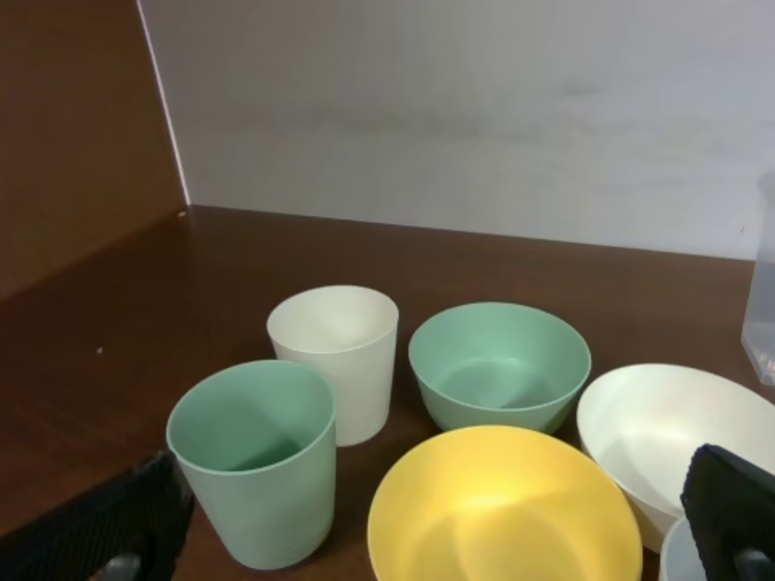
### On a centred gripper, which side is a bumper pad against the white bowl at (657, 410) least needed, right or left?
Left.

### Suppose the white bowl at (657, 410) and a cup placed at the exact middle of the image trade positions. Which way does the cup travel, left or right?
Right.

